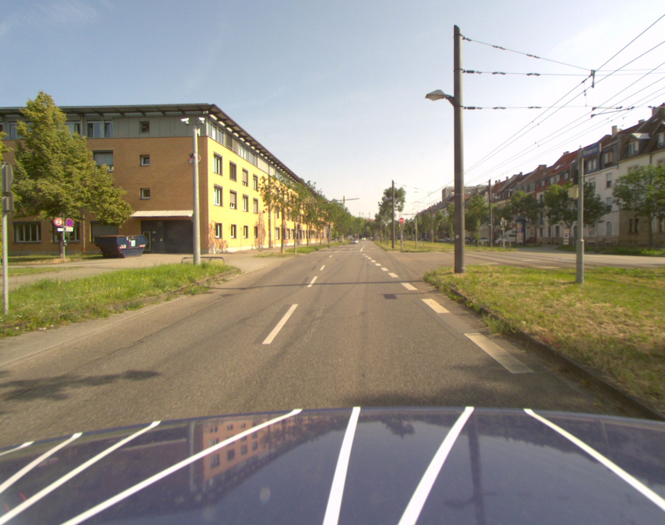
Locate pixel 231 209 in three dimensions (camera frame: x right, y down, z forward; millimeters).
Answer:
(-10809, -5888, 36910)

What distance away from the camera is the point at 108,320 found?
25.9 feet

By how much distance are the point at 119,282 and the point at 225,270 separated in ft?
16.8

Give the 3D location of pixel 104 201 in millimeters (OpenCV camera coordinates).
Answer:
(-17725, -4883, 27352)

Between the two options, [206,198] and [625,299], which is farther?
[206,198]

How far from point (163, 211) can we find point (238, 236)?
846 centimetres

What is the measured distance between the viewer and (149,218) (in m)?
32.6

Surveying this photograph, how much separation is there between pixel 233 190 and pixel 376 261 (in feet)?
67.6

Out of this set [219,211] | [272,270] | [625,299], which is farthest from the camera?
[219,211]

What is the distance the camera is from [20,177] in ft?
81.7

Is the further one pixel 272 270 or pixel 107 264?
pixel 107 264

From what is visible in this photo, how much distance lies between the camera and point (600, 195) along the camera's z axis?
4728 centimetres

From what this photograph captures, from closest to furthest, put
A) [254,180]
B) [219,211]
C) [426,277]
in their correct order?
[426,277], [219,211], [254,180]

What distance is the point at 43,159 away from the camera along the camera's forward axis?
25.1 meters

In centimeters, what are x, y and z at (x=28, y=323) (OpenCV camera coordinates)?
(-556, 110, 668)

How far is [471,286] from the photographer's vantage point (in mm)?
9658

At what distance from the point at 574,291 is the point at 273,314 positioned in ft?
25.0

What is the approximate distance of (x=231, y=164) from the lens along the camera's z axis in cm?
3751

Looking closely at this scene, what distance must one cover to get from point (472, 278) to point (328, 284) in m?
5.20

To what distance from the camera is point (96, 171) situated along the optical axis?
3314cm

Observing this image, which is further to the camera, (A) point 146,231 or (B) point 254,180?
(B) point 254,180

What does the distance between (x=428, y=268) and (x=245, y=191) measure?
96.1ft

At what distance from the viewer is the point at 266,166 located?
49.1 meters
